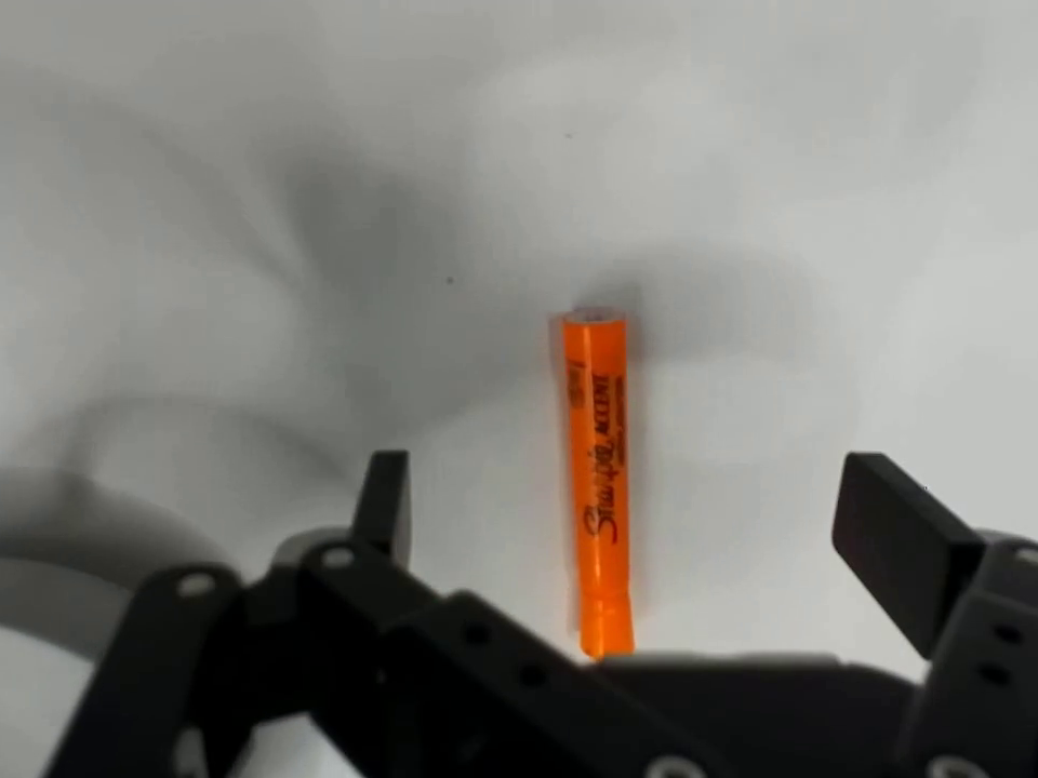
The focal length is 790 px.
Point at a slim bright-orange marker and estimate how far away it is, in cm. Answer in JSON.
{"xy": [600, 474], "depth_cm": 24.5}
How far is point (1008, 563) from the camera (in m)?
0.114
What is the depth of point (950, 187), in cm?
23.3
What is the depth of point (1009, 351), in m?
0.252
